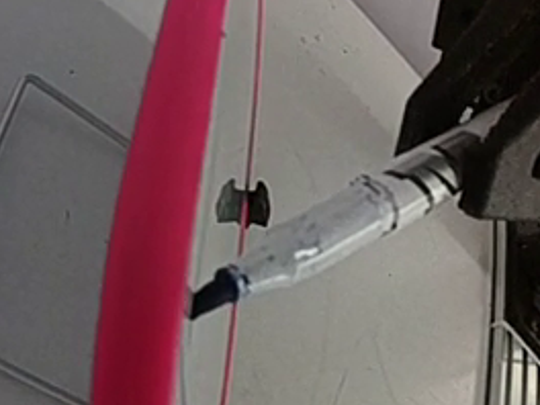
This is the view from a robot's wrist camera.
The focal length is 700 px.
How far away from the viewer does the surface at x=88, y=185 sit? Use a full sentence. The surface at x=88, y=185 appears at a camera distance of 14.2 inches.
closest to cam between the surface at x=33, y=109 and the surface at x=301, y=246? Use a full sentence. Weighing the surface at x=33, y=109 against the surface at x=301, y=246 for camera distance, the nearer is the surface at x=301, y=246.
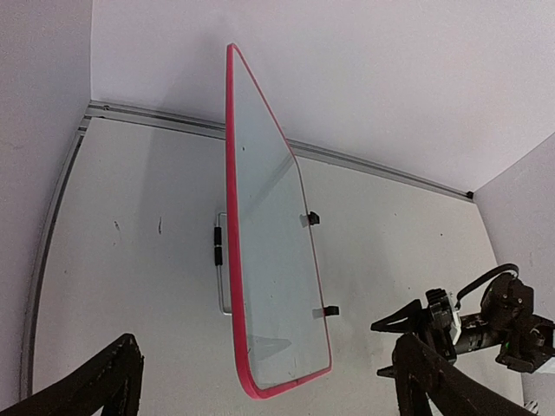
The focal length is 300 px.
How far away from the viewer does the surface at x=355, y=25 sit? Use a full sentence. The surface at x=355, y=25 appears at a camera distance of 16.0 inches.
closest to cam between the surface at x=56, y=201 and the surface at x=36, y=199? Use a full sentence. Weighing the surface at x=56, y=201 against the surface at x=36, y=199 for camera distance, the nearer is the surface at x=36, y=199.
